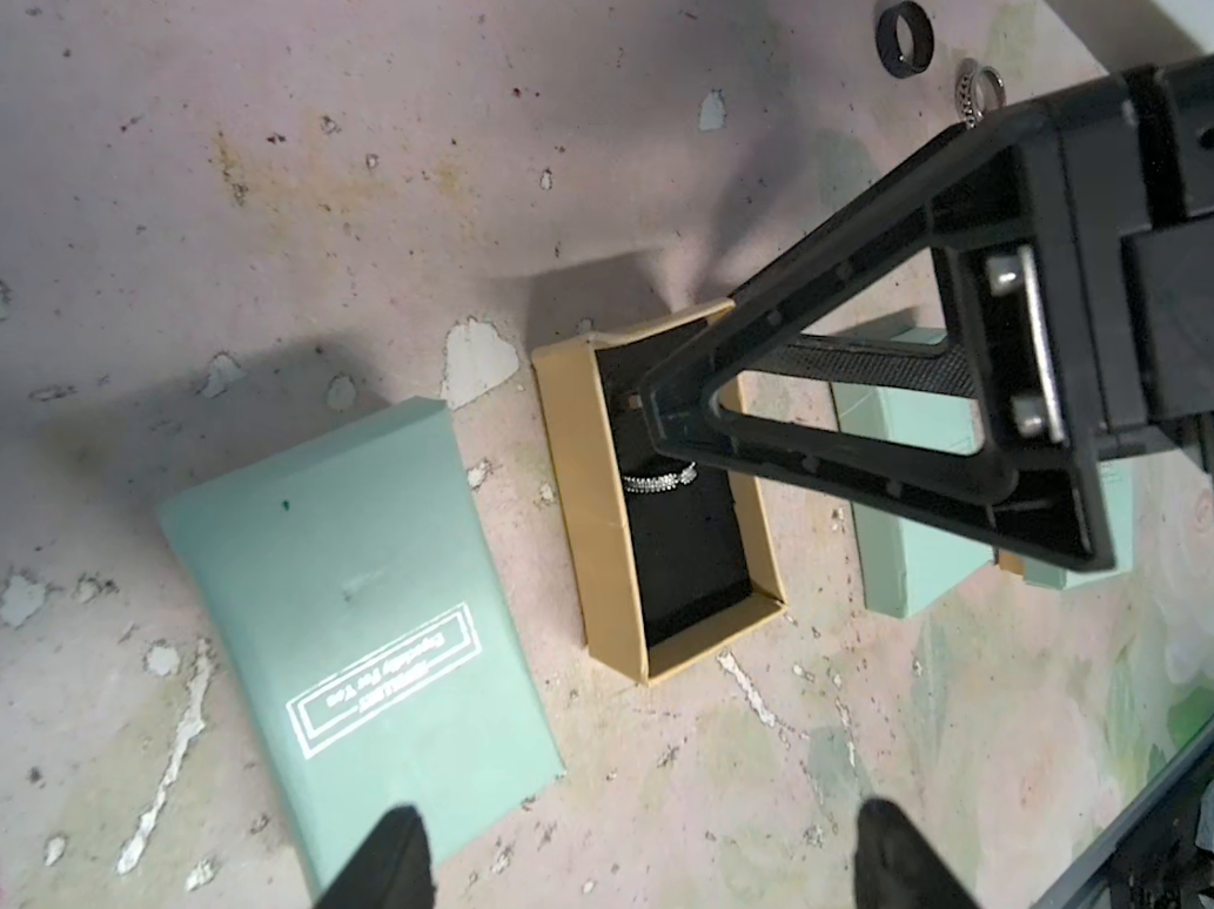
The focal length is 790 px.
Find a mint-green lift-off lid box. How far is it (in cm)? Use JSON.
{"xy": [331, 543], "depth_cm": 13.9}
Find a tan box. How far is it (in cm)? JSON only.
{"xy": [567, 371], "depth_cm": 18.2}
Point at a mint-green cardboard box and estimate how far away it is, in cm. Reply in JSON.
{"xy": [919, 563], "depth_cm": 25.7}
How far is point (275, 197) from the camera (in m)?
0.16
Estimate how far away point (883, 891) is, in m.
0.08
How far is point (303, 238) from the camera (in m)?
0.16
